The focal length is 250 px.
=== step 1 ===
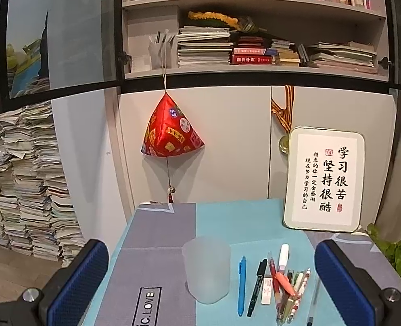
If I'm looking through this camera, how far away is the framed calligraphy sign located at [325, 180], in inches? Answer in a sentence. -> The framed calligraphy sign located at [325, 180] sits about 20.5 inches away.
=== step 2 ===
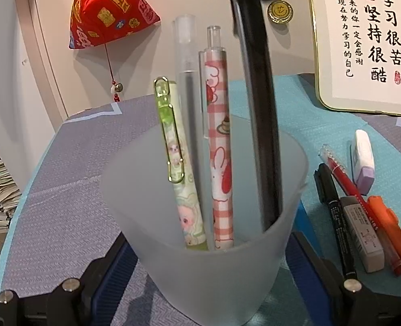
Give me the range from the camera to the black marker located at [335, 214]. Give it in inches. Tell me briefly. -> Roughly 6.3 inches from the viewpoint.
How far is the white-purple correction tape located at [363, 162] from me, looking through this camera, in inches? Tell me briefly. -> About 7.0 inches.
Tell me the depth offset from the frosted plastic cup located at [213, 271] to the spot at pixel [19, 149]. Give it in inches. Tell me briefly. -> About 18.7 inches further away.
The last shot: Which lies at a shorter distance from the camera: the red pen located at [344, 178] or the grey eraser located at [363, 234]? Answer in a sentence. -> The grey eraser is closest.
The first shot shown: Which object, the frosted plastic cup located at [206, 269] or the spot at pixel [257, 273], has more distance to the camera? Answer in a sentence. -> The spot at pixel [257, 273] is farther.
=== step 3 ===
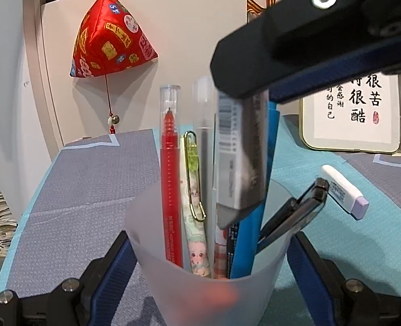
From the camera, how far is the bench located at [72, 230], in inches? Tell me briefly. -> About 8.5 inches from the camera.
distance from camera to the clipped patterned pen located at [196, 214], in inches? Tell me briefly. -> Roughly 4.5 inches from the viewpoint.
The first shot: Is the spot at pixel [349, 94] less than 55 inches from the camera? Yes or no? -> yes
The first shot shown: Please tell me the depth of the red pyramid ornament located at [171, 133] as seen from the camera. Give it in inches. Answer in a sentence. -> I'd estimate 27.4 inches.
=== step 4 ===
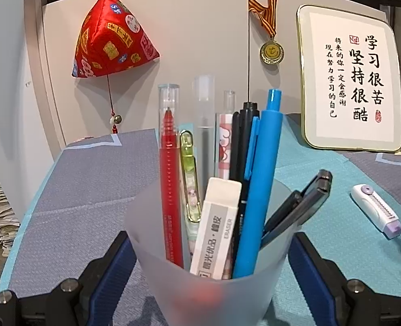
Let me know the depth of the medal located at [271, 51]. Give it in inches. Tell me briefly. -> About 22.7 inches.
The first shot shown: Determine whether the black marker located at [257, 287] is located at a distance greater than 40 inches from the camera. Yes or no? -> no
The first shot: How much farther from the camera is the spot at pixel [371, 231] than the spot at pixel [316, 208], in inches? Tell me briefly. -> 6.5 inches, approximately.
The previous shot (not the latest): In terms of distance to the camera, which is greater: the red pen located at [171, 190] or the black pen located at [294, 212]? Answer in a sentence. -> That's the red pen.
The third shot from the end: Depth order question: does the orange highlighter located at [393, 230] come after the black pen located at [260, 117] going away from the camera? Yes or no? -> yes
